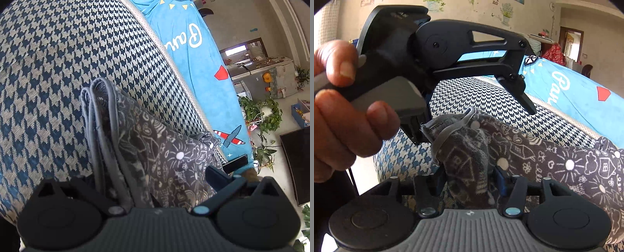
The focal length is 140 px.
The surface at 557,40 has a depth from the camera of 268.2cm.
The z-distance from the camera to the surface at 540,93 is 47.1cm.
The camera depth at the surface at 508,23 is 181.0cm.
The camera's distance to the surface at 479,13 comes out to 152.2cm.
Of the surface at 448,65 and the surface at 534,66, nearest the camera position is the surface at 448,65.
